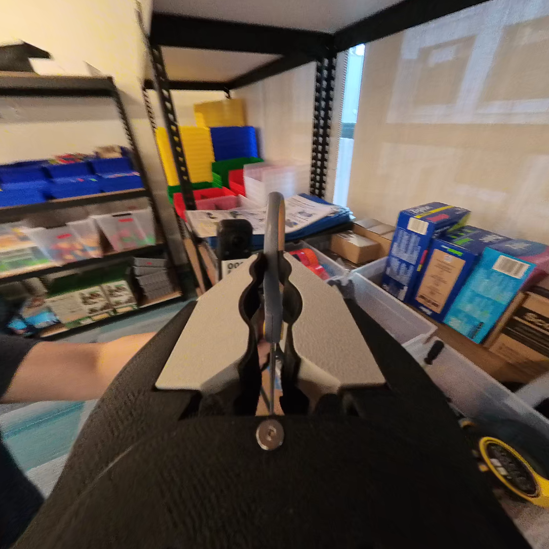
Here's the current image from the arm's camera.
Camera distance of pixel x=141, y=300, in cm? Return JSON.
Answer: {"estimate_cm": 230}
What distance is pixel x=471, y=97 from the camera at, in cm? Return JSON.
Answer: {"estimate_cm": 54}
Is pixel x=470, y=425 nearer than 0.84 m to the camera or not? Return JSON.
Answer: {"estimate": true}
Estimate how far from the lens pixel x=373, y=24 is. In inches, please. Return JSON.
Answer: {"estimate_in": 26}
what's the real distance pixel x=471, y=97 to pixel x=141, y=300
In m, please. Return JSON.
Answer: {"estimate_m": 2.60}
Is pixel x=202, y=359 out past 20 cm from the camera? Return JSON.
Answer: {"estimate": false}
